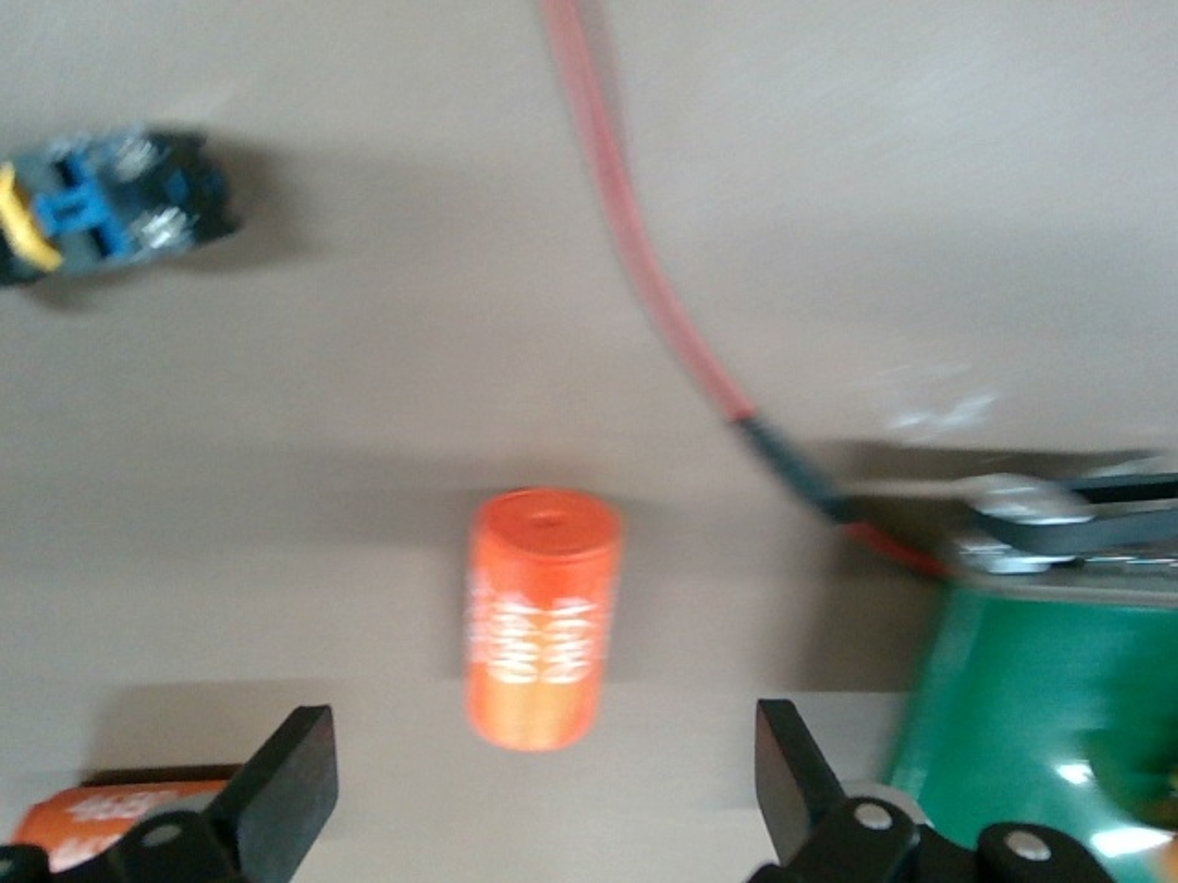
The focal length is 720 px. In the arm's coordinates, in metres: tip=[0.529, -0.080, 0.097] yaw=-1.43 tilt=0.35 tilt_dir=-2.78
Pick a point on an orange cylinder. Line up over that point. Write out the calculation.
Orange cylinder: at (545, 543)
Going straight down, the gripper lands at: (544, 571)
Error right in the picture ≈ 0.001 m
Error up in the picture ≈ 0.005 m
Picture right, in the arm's axes = (cos(yaw), sin(yaw)) = (cos(-1.43), sin(-1.43)) = (0.140, -0.990)
Picture up, in the arm's axes = (-sin(yaw), cos(yaw)) = (0.990, 0.140)
Move = error right · picture right + error up · picture up = 0.001 · (0.140, -0.990) + 0.005 · (0.990, 0.140) = (0.005, 0.000) m
New position = tip + move = (0.529, -0.080) + (0.005, 0.000) = (0.534, -0.080) m
Distance to move = √(0.005² + 0.000²) = 0.005 m
Lined up before the move (within 0.02 m)? 0.005 < 0.02, so yes
